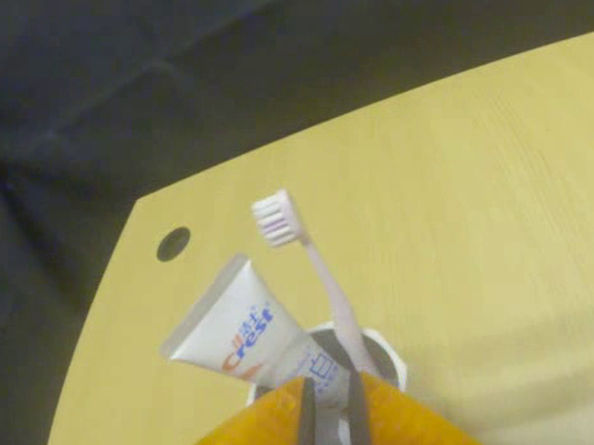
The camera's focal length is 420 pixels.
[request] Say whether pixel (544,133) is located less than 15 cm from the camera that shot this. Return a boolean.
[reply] False
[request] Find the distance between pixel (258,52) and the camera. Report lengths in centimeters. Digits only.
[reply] 52.5
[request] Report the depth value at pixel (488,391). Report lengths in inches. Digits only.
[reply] 8.7
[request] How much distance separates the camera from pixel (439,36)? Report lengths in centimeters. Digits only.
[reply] 48.0
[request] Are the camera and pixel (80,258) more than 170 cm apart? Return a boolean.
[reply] False
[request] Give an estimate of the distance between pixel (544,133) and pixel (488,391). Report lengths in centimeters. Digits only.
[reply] 28.7
